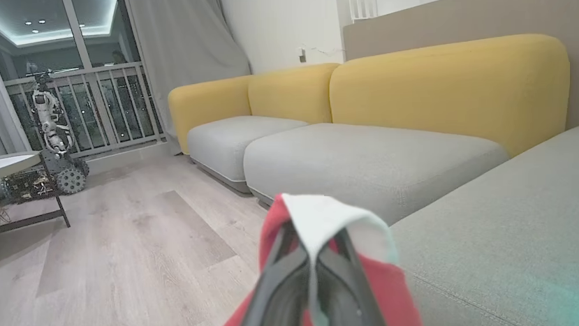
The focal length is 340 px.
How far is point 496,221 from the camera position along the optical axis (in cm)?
58.5

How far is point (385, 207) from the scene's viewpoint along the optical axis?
0.93 m

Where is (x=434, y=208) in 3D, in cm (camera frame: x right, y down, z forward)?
(30.7, 9.6, 69.9)

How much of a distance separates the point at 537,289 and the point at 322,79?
71.80 inches

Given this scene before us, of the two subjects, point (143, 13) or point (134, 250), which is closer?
point (134, 250)

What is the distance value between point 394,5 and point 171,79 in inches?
93.94

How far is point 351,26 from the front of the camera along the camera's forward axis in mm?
2222

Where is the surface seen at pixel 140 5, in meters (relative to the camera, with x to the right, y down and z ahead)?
(-1.450, -1.539, 3.428)

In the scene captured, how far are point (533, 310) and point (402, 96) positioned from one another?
1267 millimetres

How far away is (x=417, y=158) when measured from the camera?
1027mm

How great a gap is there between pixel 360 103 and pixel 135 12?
2703 mm

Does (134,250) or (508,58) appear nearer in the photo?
(508,58)

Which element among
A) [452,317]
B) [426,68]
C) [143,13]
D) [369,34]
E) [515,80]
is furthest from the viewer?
[143,13]

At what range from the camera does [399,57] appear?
156.1cm

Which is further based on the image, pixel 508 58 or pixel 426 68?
pixel 426 68

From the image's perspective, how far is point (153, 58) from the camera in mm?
3549

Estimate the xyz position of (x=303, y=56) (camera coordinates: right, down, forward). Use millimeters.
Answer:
(114, -877, 2808)

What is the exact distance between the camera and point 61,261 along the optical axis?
1.67 m

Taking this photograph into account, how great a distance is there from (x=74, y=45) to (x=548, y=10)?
3947mm

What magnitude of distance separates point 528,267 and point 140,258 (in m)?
1.51

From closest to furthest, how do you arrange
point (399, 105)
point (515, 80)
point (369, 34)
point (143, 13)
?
point (515, 80) < point (399, 105) < point (369, 34) < point (143, 13)

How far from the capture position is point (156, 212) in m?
2.11

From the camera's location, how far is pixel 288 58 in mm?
3009
